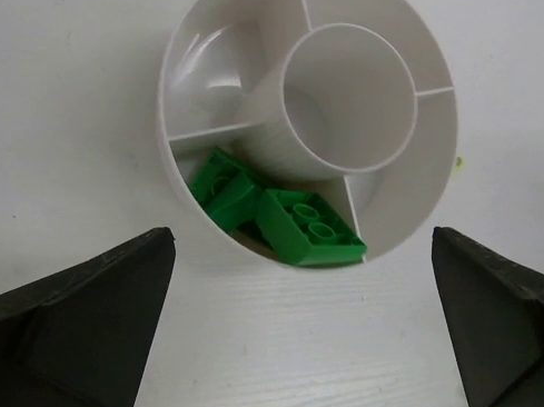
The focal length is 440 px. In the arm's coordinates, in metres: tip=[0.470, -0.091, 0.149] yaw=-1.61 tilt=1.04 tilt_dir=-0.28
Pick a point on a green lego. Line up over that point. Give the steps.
Green lego: pixel (303, 228)
Where the gripper would land: (250, 236)
Error right in the image ~ 0.019 m
Error up in the image ~ 0.004 m
Image right, in the arm's axes = (cos(yaw), sin(yaw)) = (cos(-1.61), sin(-1.61)) = (-0.039, -0.999)
Image up, in the arm's axes = (-sin(yaw), cos(yaw)) = (0.999, -0.039)
Move = error right * image right + error up * image up = 0.019 * (-0.039, -0.999) + 0.004 * (0.999, -0.039) = (0.003, -0.019) m
Target = tip + move = (0.470, -0.091) + (0.003, -0.019) = (0.473, -0.110) m
Length of the move = sqrt(0.003**2 + (-0.019)**2) = 0.019 m
Lined up before moving (within 0.02 m)? 0.019 < 0.02, so yes
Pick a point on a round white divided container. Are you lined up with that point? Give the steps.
Round white divided container: pixel (303, 67)
Where the gripper would land: (250, 236)
Error right in the image ~ 0.022 m
Error up in the image ~ 0.083 m
Image right, in the arm's axes = (cos(yaw), sin(yaw)) = (cos(-1.61), sin(-1.61)) = (-0.039, -0.999)
Image up, in the arm's axes = (-sin(yaw), cos(yaw)) = (0.999, -0.039)
Move = error right * image right + error up * image up = 0.022 * (-0.039, -0.999) + 0.083 * (0.999, -0.039) = (0.082, -0.025) m
Target = tip + move = (0.470, -0.091) + (0.082, -0.025) = (0.552, -0.116) m
Length of the move = sqrt(0.082**2 + (-0.025)**2) = 0.086 m
Lined up (within 0.02 m)? 0.086 >= 0.02, so no
